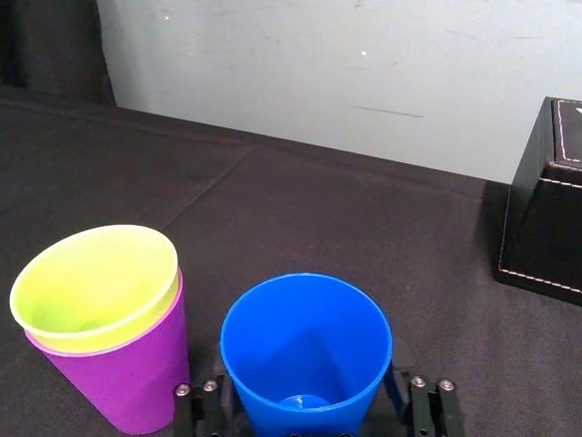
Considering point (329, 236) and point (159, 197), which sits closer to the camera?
point (329, 236)

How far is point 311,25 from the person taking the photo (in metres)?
0.651

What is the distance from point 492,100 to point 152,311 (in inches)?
23.90

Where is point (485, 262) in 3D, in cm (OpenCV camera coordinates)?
(14.9, 3.4, 29.9)

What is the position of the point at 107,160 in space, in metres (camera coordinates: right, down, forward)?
(-0.204, -0.064, 0.434)

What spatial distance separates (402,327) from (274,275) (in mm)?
96

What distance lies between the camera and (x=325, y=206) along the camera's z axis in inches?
14.17

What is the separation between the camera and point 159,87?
2.848ft

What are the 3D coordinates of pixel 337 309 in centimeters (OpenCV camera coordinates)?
(2.1, 4.0, 17.3)

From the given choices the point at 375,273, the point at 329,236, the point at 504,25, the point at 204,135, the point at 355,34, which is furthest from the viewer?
the point at 355,34

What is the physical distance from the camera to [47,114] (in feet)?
1.782

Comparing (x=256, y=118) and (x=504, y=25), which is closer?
(x=504, y=25)

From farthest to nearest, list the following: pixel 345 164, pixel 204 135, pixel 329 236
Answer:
1. pixel 204 135
2. pixel 345 164
3. pixel 329 236

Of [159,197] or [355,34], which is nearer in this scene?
[159,197]

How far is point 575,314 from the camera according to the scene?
0.258m

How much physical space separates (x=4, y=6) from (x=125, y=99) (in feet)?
0.960

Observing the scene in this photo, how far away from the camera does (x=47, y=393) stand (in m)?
0.211

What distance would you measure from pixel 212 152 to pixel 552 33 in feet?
1.541

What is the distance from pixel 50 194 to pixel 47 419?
24.5 centimetres

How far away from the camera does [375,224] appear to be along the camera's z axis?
1.111ft

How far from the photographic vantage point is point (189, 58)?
31.26 inches

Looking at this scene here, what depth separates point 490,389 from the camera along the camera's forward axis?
0.215 metres

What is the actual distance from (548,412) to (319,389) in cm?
12.2
